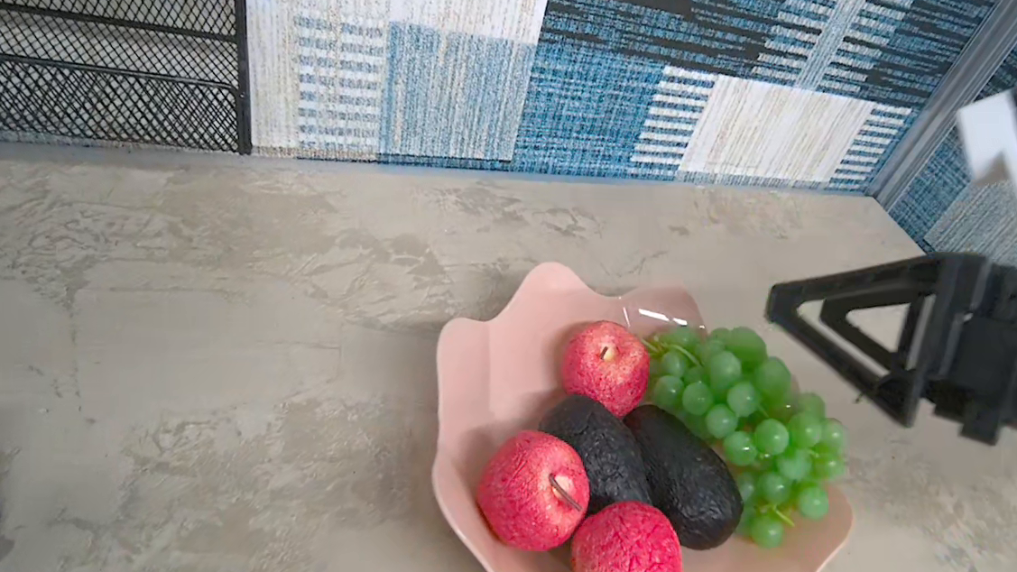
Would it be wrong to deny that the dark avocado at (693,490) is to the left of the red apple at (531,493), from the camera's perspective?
no
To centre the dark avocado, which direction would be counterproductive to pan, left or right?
left
